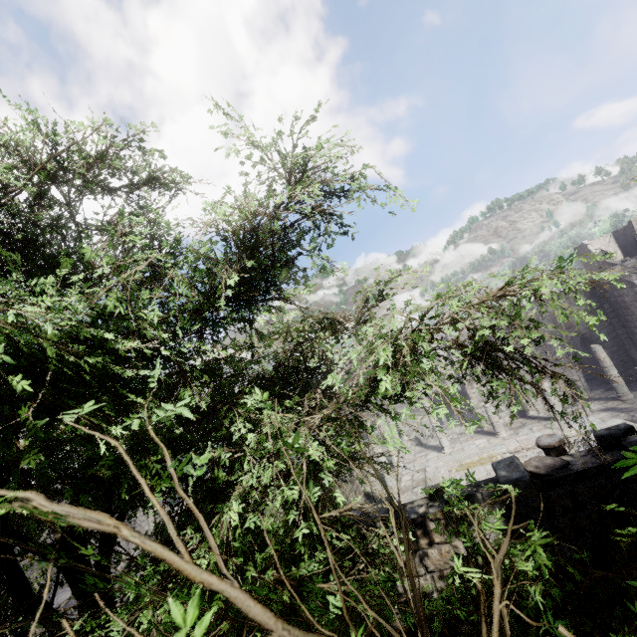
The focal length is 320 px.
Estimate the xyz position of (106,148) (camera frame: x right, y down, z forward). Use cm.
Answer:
(-271, -218, 409)

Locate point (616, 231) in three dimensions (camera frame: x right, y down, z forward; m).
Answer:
(37.85, -11.06, 40.44)

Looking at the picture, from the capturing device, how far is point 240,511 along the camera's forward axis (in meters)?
3.02

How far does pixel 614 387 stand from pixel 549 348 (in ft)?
13.9

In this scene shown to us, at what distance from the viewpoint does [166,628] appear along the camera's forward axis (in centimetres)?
227

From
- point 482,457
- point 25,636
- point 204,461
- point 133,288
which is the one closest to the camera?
point 204,461

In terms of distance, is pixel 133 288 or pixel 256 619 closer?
pixel 256 619

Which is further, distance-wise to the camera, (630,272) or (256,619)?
(630,272)

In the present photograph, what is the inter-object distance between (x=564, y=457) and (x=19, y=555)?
904 centimetres

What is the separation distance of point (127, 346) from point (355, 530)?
483cm

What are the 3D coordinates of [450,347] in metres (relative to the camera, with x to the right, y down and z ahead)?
(1.73, 0.38, 4.17)

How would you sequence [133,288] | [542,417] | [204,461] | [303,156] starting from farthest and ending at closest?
[542,417]
[303,156]
[133,288]
[204,461]

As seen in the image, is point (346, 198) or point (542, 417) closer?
point (346, 198)

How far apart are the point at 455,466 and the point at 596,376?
13332mm

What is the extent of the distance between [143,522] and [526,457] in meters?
34.2

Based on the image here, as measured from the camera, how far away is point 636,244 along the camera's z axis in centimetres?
3891

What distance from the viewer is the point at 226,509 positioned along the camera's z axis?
118 inches

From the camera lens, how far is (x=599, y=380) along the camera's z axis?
73.3 ft

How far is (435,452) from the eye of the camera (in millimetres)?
22234

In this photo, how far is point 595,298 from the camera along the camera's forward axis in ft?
70.3

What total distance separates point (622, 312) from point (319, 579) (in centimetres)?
2621

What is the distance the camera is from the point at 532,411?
22.2m

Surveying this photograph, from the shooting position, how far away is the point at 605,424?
15625 mm
